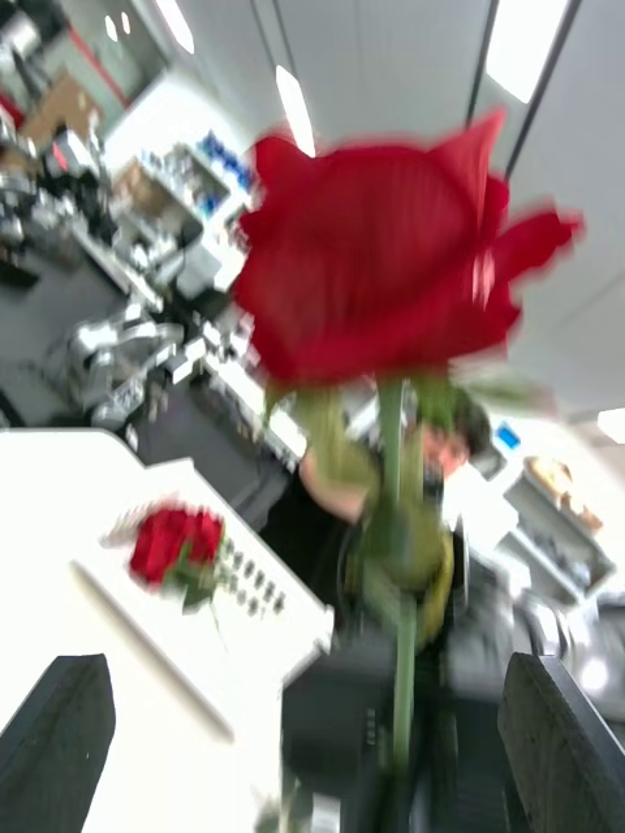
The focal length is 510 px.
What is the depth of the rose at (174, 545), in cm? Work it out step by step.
True size: about 12.1 cm
Opposite edges: (137, 536), (215, 557)
Apparent size = sqrt((215 - 137)^2 + (557 - 536)^2) = 81 px
Distance from the camera = focal length * true size / apparent size = 510 * 12.1 / 81 = 76.2 cm
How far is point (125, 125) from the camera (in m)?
6.24
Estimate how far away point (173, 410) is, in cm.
447.0
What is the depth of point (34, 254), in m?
4.55
